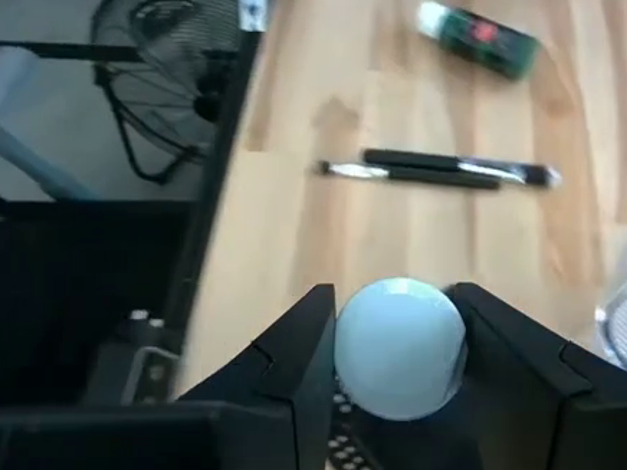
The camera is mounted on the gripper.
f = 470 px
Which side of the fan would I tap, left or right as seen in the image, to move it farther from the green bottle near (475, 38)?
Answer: right
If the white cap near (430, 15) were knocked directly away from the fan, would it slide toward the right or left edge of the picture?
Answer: right
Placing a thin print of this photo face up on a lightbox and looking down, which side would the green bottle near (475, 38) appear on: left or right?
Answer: right
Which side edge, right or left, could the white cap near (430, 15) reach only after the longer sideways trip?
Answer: left
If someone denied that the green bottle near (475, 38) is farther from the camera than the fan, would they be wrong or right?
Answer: right
